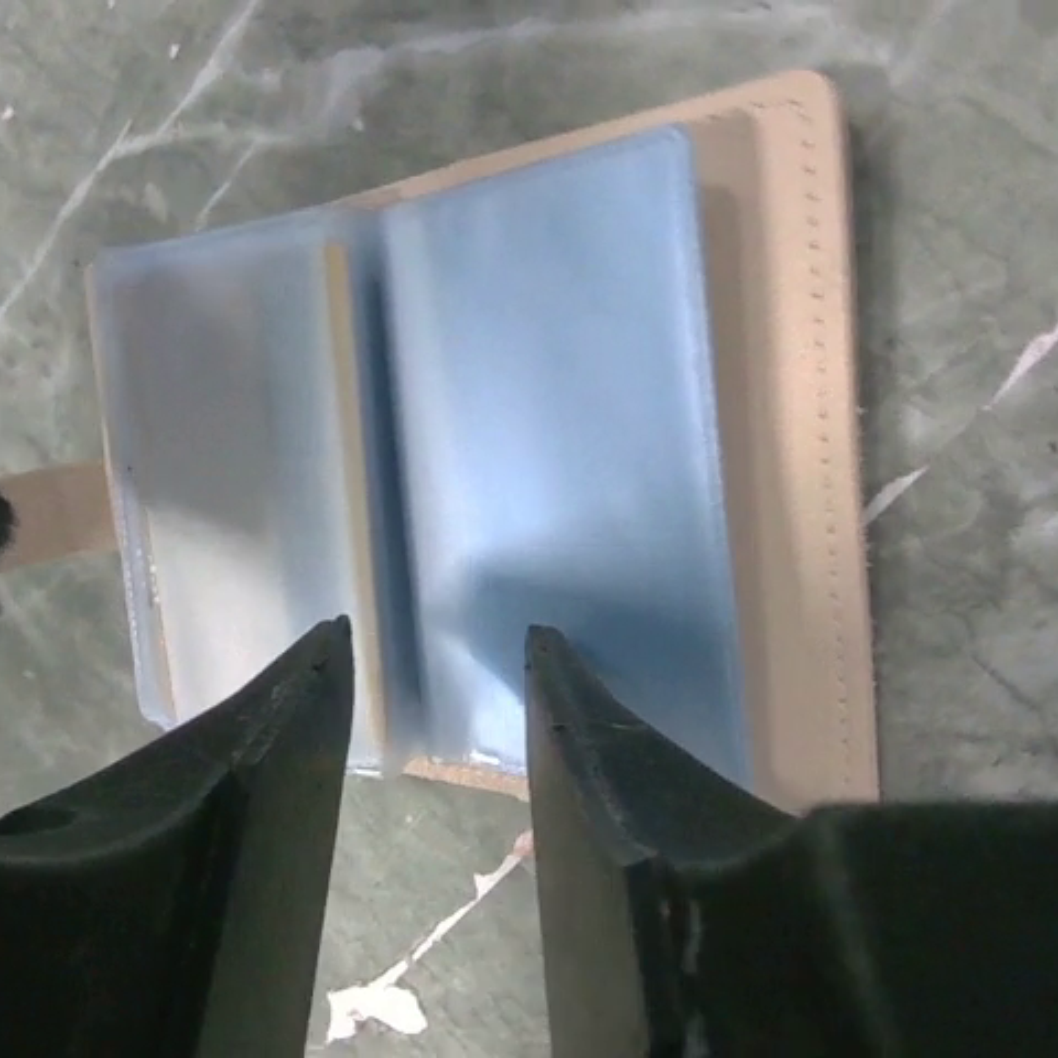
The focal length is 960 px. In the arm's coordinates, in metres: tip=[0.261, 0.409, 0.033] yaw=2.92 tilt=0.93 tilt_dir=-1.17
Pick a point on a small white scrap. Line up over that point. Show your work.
Small white scrap: pixel (380, 1001)
Going straight down, the gripper lands at: (462, 635)
Gap right in the picture ~ -0.031 m
Gap up in the picture ~ -0.088 m
Picture right, in the arm's axes = (cos(yaw), sin(yaw)) = (cos(2.92), sin(2.92)) = (-0.976, 0.220)
Picture up, in the arm's axes = (-sin(yaw), cos(yaw)) = (-0.220, -0.976)
Move = gap right * picture right + gap up * picture up = -0.031 * (-0.976, 0.220) + (-0.088) * (-0.220, -0.976) = (0.050, 0.079) m
Goal = tip + move = (0.261, 0.409) + (0.050, 0.079) = (0.311, 0.488) m
Distance to move = sqrt(0.050**2 + 0.079**2) = 0.093 m
Lined up already (within 0.02 m)? 0.093 >= 0.02, so no
